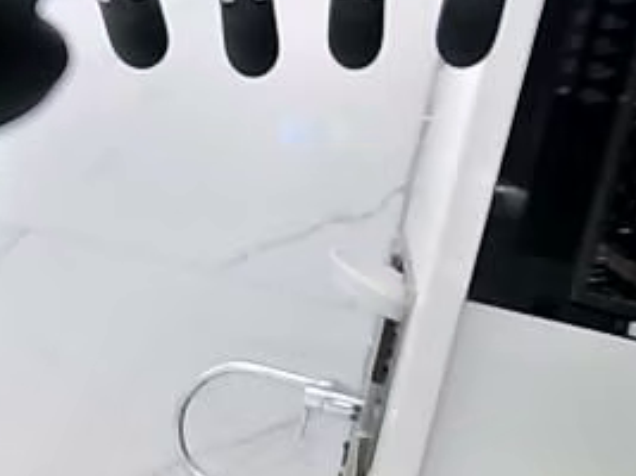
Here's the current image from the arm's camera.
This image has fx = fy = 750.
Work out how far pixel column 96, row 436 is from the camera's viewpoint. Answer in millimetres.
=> Roughly 959 millimetres
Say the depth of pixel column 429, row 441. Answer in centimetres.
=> Roughly 64 centimetres
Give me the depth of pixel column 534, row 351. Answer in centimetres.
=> Roughly 62 centimetres
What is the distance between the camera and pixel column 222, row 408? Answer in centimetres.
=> Roughly 93 centimetres
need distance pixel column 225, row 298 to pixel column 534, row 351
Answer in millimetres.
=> Roughly 419 millimetres
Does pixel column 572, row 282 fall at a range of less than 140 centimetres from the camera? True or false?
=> True
